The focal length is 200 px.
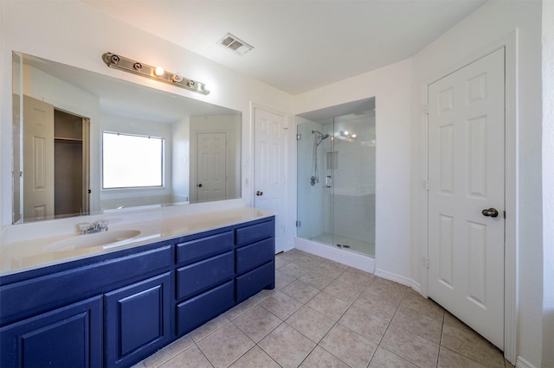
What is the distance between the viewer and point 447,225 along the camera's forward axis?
184 cm

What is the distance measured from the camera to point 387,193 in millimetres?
2457

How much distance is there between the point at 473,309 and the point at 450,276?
26 cm

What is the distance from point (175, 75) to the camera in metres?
1.96

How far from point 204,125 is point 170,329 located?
1909mm

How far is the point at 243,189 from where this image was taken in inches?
105

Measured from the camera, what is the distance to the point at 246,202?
2717 millimetres

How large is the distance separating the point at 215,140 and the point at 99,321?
1.83 m

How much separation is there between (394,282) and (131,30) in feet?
12.1

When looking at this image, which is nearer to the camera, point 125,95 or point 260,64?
point 125,95

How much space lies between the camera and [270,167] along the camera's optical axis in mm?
3041

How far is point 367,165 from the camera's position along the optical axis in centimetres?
330

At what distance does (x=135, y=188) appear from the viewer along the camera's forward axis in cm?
185

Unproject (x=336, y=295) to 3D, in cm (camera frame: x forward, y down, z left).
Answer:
(212, 117, -62)

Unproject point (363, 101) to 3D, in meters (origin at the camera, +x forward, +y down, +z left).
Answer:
(2.69, -1.10, -1.15)

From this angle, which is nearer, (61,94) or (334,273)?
(61,94)

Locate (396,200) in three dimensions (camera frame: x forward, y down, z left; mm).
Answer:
(2383, 200, -1410)

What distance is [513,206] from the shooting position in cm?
134

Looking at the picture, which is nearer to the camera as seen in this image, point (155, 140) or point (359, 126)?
point (155, 140)

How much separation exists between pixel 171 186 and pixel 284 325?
1.67 meters

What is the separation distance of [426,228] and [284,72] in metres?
2.43

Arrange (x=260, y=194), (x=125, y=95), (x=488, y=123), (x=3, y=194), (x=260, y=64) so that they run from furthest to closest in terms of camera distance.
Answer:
1. (x=260, y=194)
2. (x=260, y=64)
3. (x=125, y=95)
4. (x=488, y=123)
5. (x=3, y=194)

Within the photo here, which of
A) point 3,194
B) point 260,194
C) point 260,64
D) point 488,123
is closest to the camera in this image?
point 3,194
